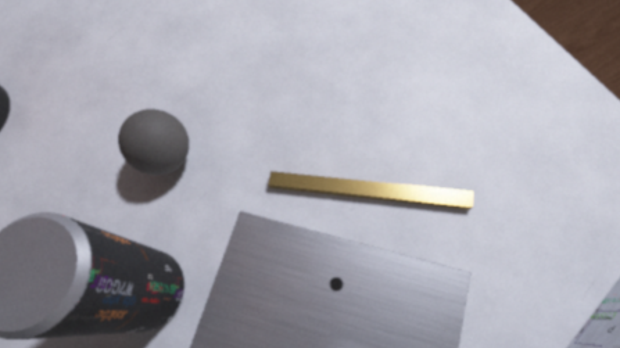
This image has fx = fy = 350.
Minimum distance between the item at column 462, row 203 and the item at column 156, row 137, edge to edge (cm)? ~7 centimetres.
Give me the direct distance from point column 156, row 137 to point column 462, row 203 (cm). ~25 centimetres.
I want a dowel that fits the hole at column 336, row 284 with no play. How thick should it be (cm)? ~1 centimetre.
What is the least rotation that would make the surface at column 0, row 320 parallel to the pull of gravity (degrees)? ~90 degrees.
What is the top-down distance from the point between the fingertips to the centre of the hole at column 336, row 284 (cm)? ~5 centimetres.
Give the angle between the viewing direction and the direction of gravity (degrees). ~23 degrees.
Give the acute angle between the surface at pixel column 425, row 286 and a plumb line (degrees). ~90 degrees.
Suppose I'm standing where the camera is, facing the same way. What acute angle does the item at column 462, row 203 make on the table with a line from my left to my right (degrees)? ~9 degrees.
